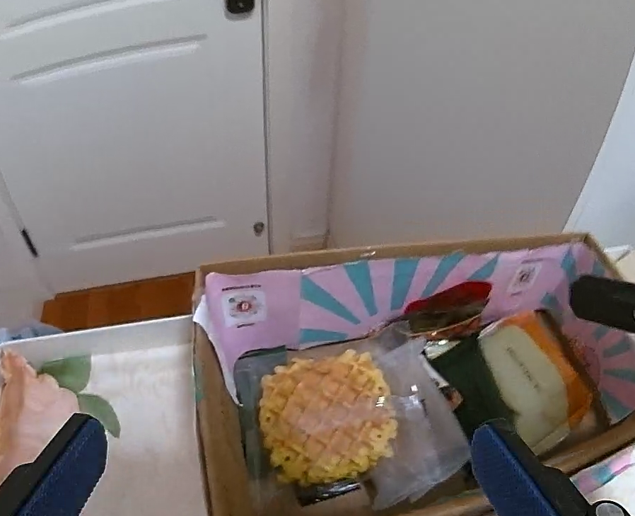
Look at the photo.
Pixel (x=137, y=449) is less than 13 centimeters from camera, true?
No
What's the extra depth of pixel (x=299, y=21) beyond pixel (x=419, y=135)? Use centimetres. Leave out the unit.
21.0
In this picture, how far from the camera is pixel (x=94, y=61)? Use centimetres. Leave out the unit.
85.1
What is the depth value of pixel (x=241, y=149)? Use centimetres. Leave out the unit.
113.7
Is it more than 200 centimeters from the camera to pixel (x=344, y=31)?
No
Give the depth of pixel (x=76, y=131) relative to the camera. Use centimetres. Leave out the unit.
95.1
